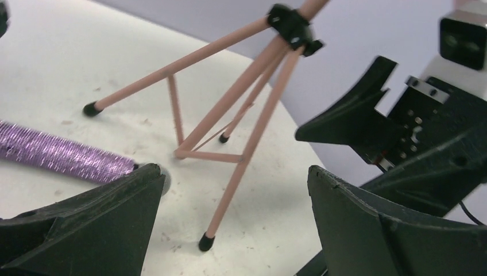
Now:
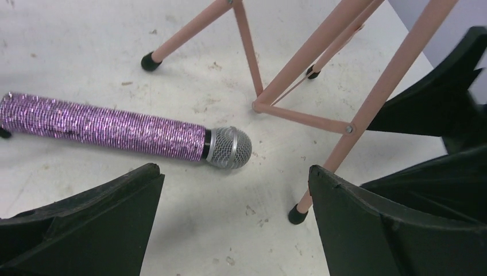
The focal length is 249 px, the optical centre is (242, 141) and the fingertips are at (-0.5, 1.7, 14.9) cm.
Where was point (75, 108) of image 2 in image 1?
[19, 130]
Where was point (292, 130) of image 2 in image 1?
[205, 178]
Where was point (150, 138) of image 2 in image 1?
[83, 164]
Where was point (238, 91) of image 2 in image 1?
[163, 142]
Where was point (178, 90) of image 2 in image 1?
[112, 134]
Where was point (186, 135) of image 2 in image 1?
[117, 165]
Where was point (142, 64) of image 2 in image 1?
[84, 109]
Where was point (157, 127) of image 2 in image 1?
[92, 155]
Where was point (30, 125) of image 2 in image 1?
out of view
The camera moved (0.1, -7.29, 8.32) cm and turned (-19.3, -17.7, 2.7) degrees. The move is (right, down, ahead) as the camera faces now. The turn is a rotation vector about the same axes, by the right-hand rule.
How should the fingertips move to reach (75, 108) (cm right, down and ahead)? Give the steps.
In image 1: (19, 130)
Lens distortion: small
Corrected for the turn = (19, 130) rotated by (19.3, 17.7, -2.7) degrees = (120, 59)
Parallax in y = 59 - 108 = -49 px
Pixels from centre = 59 - 141 = -82 px
Depth = (focal length * move down - pixels from centre * move ahead) / parallax = (249 * (-7.29) - (-82) * 8.32) / (-49) = (-1815.21 - (-682.24)) / (-49) = -1132.97 / (-49) = 23.1 cm
Right of the camera ≈ -15.7 cm
Down from the camera ≈ -3.0 cm
From the fingertips = (right, down, depth) - fingertips = (-15.7, -3.0, 23.1) - (-0.5, 1.7, 14.9) = (-15.2, -4.7, 8.2) cm
Between the fingers? no
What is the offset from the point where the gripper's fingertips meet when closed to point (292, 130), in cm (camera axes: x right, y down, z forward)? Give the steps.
In image 1: (205, 178)
Lens distortion: small
Corrected for the turn = (205, 178) rotated by (19.3, 17.7, -2.7) degrees = (283, 92)
Parallax in y = 92 - 130 = -38 px
Pixels from centre = 92 - 141 = -49 px
Depth = (focal length * move down - pixels from centre * move ahead) / parallax = (249 * (-7.29) - (-49) * 8.32) / (-38) = (-1815.21 - (-407.68)) / (-38) = -1407.53 / (-38) = 37.0 cm
Right of the camera = (x - centre x) * depth / focal length = (292 - 242) * 37.0 / 249 = 7.4 cm
Down from the camera = (y - centre y) * depth / focal length = (130 - 141) * 37.0 / 249 = -1.6 cm
From the fingertips = (right, down, depth) - fingertips = (7.4, -1.6, 37.0) - (-0.5, 1.7, 14.9) = (7.9, -3.3, 22.1) cm
Between the fingers? no
